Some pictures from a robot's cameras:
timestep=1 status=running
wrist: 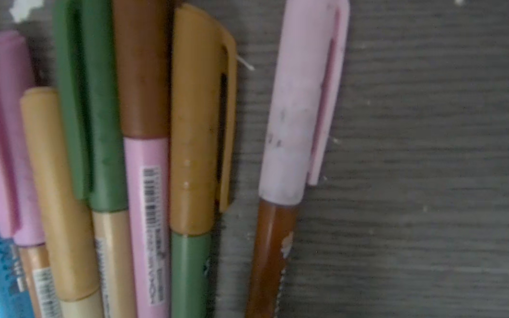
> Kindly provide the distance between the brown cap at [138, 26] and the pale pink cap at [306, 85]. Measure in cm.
4.5
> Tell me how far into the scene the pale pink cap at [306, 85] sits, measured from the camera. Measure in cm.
8.3
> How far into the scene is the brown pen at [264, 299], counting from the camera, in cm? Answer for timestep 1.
9.6
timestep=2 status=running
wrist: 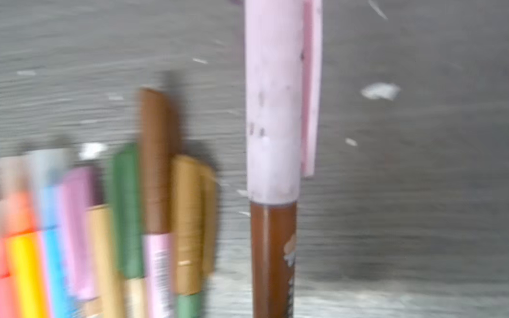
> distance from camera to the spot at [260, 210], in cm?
7.6
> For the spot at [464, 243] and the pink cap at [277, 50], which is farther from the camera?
spot at [464, 243]
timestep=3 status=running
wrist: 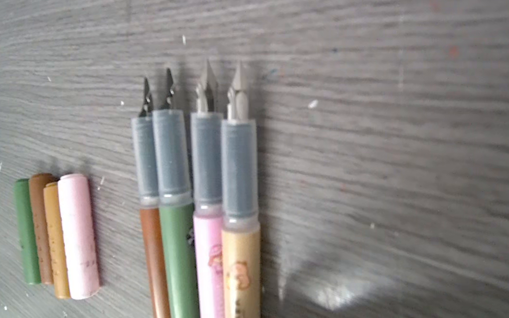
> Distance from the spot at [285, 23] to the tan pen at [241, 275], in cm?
6.8
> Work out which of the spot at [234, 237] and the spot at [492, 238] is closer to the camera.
spot at [492, 238]
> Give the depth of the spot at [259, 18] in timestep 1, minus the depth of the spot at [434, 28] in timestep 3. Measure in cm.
2.7
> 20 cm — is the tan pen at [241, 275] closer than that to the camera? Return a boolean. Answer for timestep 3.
true
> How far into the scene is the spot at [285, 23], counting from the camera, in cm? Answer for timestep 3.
8.7
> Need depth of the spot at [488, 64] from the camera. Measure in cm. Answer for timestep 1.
8.6
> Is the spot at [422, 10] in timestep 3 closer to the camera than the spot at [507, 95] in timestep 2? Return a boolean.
true
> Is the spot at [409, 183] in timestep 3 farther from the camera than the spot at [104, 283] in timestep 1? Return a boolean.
false
